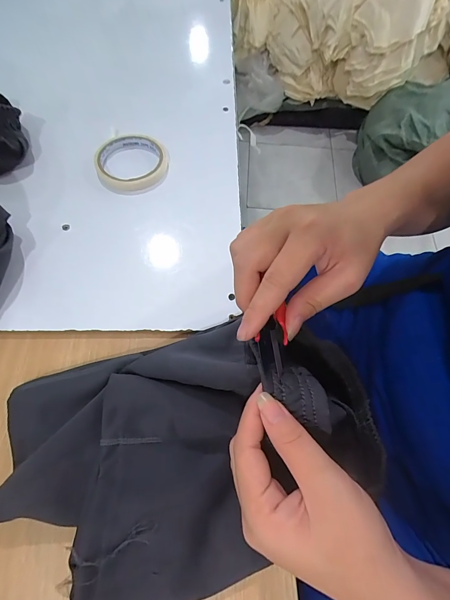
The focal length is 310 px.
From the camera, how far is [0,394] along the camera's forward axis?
0.31 m

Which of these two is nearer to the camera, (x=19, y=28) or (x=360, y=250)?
(x=360, y=250)

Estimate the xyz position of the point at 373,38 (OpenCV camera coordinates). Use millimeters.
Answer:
(532, -937, 1125)

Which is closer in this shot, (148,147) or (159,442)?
(159,442)

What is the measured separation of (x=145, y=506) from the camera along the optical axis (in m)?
0.24

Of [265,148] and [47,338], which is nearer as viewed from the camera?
[47,338]

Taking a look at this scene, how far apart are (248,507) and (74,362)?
23.3 cm

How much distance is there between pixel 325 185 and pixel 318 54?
1.708 feet

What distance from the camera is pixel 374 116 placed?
4.393 feet

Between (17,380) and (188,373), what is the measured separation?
183mm

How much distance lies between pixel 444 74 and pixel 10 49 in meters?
1.74

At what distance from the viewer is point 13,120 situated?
0.39 meters

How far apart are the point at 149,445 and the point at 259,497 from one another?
14.2 cm

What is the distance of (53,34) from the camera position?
37.26 inches

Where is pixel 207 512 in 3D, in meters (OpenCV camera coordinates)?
(-0.014, 0.170, 0.251)

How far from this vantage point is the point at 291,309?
0.703ft

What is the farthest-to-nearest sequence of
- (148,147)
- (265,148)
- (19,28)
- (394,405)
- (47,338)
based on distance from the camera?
(265,148) > (19,28) > (148,147) > (47,338) > (394,405)

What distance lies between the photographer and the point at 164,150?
42.9 cm

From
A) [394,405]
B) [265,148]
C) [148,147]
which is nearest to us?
[394,405]

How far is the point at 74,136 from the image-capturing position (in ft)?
4.87

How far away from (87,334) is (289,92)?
1.55 metres

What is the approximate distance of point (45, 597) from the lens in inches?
9.88

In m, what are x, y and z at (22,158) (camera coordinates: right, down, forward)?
(-0.262, -0.183, 0.406)
